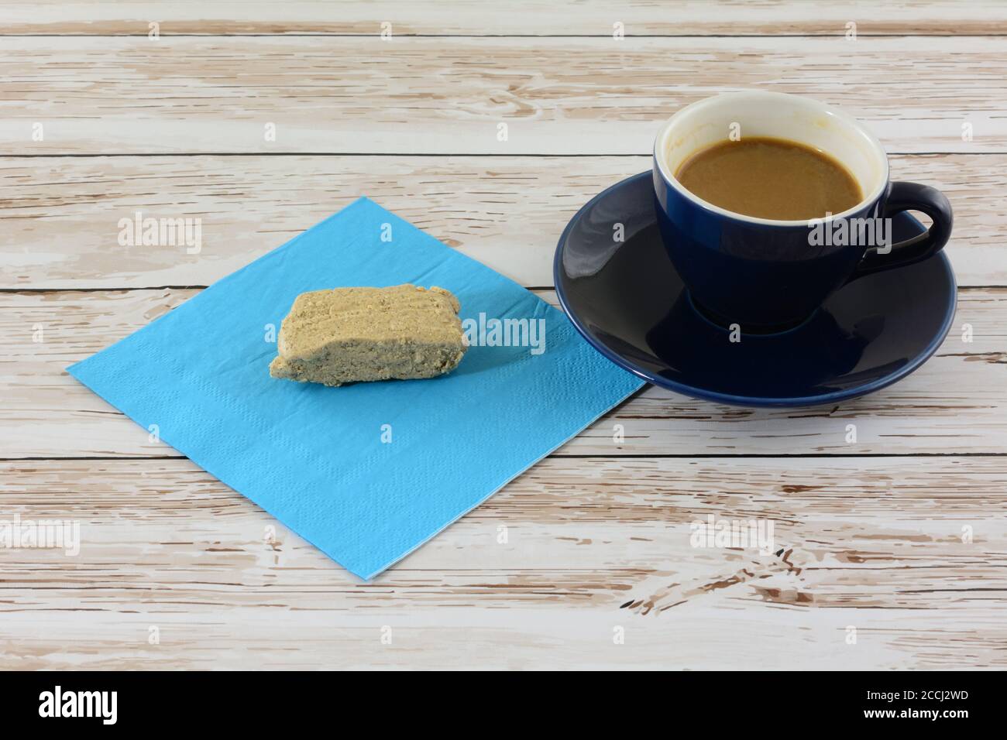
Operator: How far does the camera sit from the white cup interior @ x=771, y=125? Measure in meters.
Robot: 0.548 m from the camera.
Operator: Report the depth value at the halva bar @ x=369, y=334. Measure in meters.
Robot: About 0.527 m.
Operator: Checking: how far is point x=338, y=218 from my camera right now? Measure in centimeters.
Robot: That's 60.5 cm.
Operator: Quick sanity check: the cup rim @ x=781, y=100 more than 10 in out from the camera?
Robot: Yes
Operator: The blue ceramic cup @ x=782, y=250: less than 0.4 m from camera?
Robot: No
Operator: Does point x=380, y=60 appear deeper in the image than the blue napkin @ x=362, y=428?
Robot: Yes
